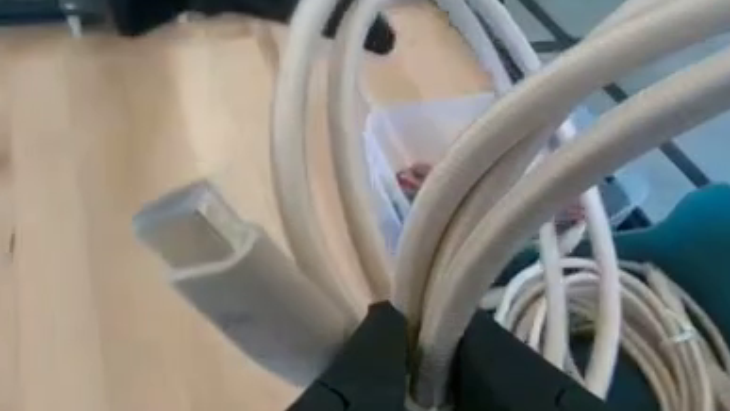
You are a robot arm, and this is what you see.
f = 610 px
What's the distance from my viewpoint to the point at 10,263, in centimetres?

43.8 cm

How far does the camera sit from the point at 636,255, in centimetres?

46.7 cm

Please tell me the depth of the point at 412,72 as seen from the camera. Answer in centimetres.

65.8 cm

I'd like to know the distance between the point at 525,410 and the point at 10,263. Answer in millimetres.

459 mm

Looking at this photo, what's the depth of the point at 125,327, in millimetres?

417 mm

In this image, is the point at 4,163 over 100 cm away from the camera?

no

